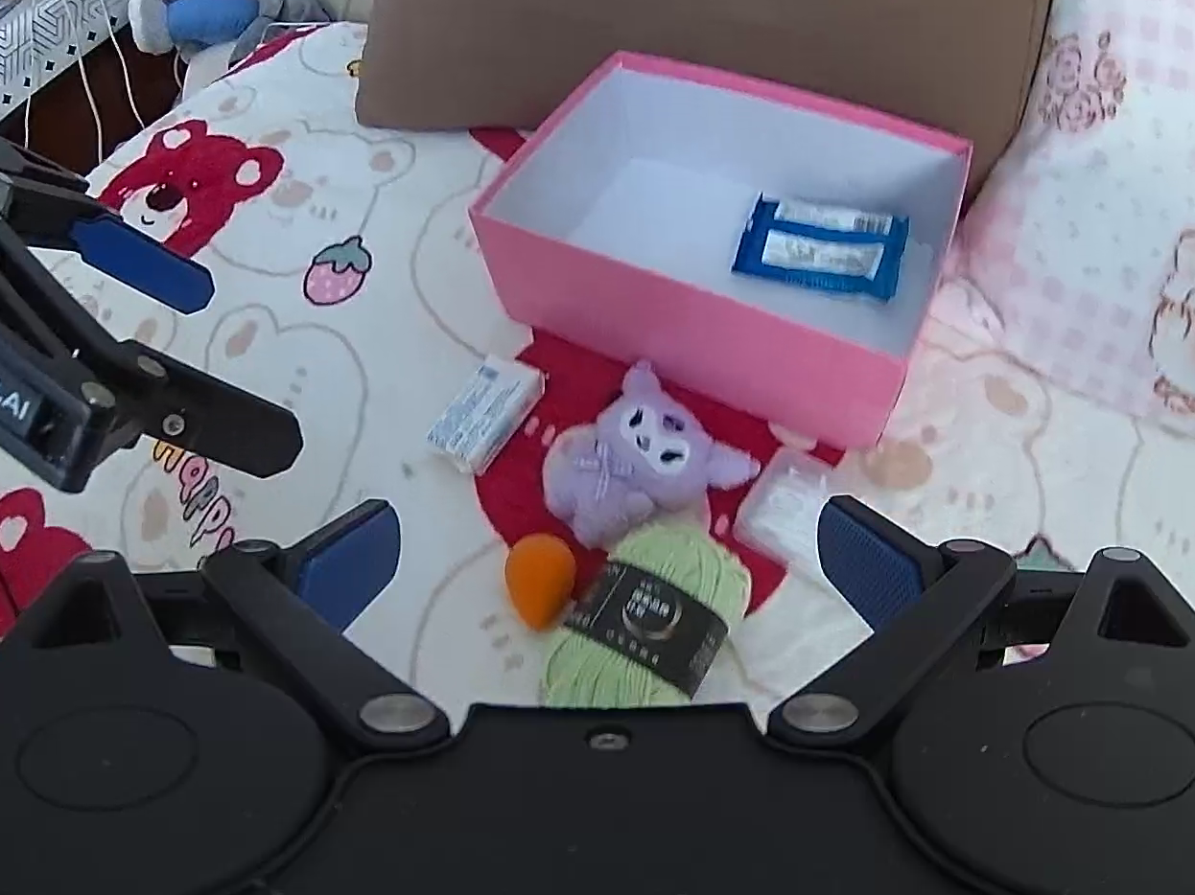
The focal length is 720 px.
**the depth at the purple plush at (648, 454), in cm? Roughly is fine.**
41 cm

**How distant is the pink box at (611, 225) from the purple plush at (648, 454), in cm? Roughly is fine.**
23 cm

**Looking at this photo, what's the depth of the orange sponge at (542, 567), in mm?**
376 mm

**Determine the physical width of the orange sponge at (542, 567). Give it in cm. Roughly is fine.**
4 cm

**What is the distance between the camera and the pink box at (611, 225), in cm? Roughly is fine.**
57 cm

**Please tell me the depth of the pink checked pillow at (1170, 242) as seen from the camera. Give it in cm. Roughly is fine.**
37 cm

